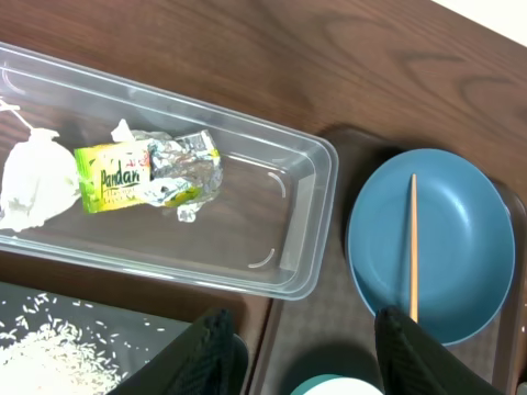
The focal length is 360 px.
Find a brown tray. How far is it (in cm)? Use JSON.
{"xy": [318, 333], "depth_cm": 36.8}
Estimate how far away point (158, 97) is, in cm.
26.5
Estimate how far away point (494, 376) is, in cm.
41.6
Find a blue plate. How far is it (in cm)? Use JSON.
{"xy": [466, 230], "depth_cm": 42.2}
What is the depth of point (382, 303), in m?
0.383
